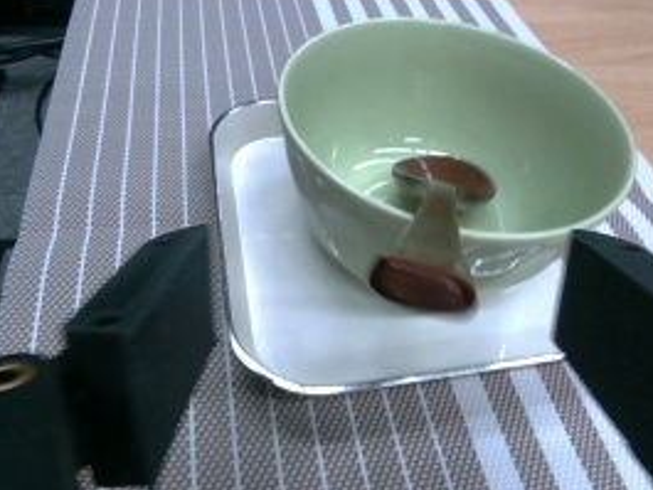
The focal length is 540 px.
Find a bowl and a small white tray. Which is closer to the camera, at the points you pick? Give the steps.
Bowl: at (400, 87), depth ≈ 22.7 cm
Small white tray: at (321, 338), depth ≈ 19.2 cm
Depths: 19.2 < 22.7
Closer to the camera: small white tray
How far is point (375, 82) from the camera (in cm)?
22.3
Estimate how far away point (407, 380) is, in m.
0.17
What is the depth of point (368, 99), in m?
0.23
